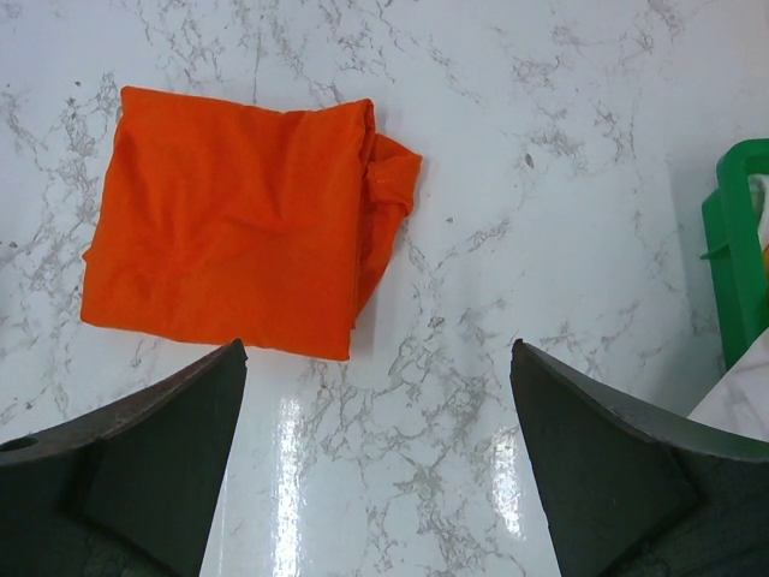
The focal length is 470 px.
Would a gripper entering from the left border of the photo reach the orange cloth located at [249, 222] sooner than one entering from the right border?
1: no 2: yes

2

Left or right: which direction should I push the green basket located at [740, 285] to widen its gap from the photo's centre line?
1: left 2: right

2

